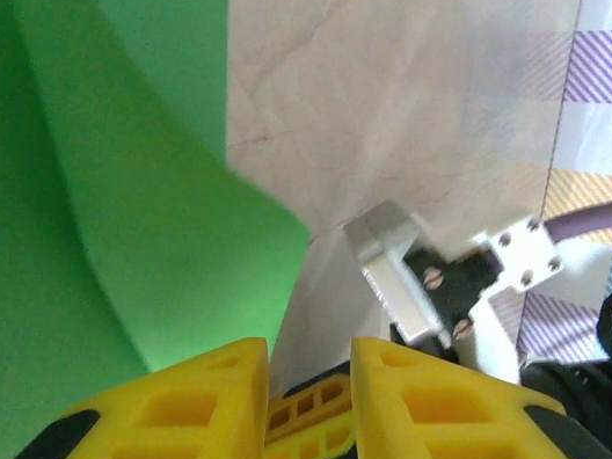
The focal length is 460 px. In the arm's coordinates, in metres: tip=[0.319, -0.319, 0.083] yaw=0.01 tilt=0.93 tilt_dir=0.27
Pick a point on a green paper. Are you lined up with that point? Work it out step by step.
Green paper: at (194, 256)
Going straight down, the gripper lands at: (133, 281)
Error right in the image ≈ 0.021 m
Error up in the image ≈ 0.001 m
Image right, in the arm's axes = (cos(yaw), sin(yaw)) = (cos(0.01), sin(0.01)) = (1.000, 0.010)
Image up, in the arm's axes = (-sin(yaw), cos(yaw)) = (-0.010, 1.000)
Move = error right × image right + error up × image up = 0.021 × (1.000, 0.010) + 0.001 × (-0.010, 1.000) = (0.021, 0.001) m
Target = tip + move = (0.319, -0.319) + (0.021, 0.001) = (0.340, -0.318) m
Length of the move = √(0.021² + 0.001²) = 0.021 m
Lined up (within 0.02 m)? 0.021 ≥ 0.02, so no
